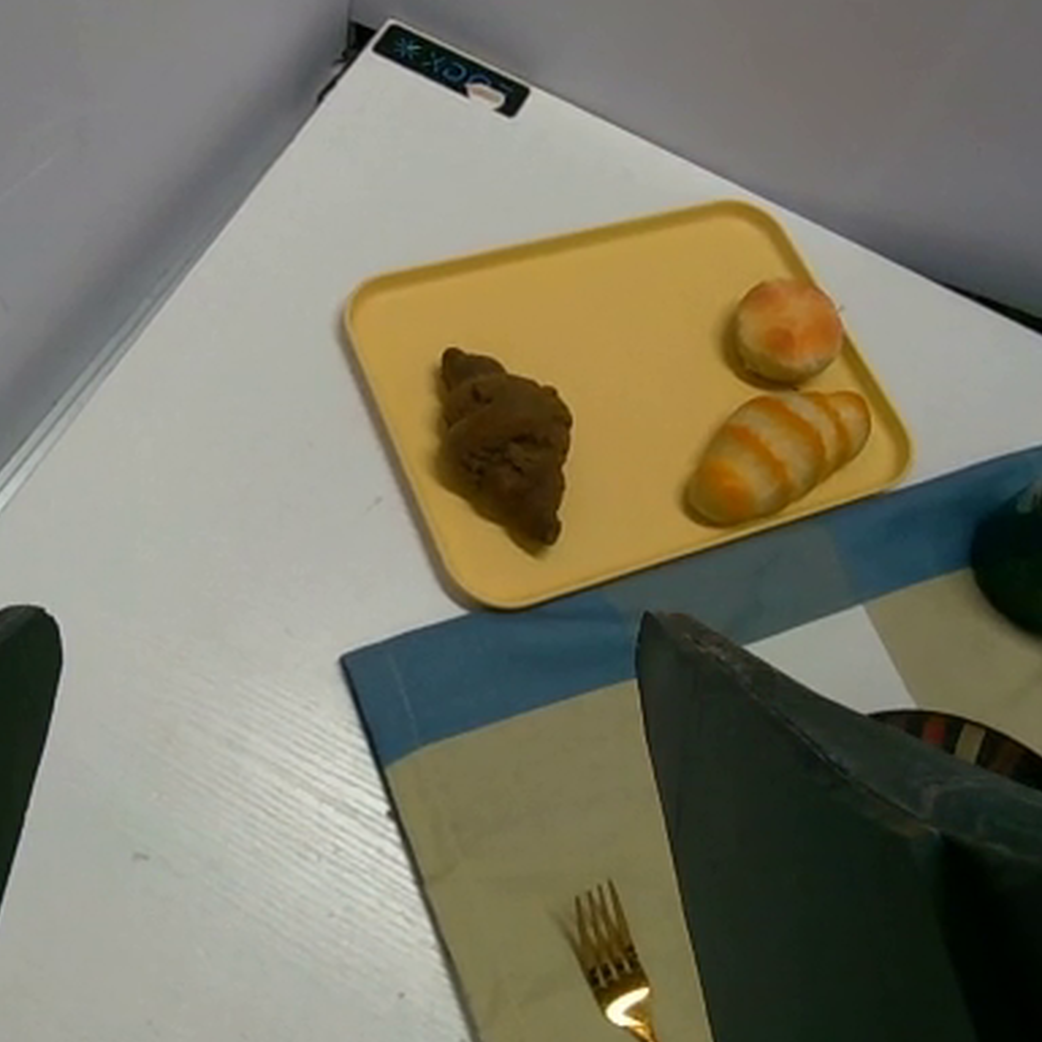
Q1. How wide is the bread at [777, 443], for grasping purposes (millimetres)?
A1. Measured across, the bread at [777, 443] comes to 62 mm.

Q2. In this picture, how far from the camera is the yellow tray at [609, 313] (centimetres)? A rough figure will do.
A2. From the lens, the yellow tray at [609, 313] is about 66 cm away.

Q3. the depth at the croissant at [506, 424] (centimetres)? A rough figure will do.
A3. In camera coordinates, the croissant at [506, 424] has a depth of 57 cm.

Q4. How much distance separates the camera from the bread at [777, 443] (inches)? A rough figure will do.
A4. The camera sees the bread at [777, 443] at a depth of 24 in.

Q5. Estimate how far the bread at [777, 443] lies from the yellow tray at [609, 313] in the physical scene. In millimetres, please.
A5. The real-world distance between the yellow tray at [609, 313] and the bread at [777, 443] is approximately 135 mm.

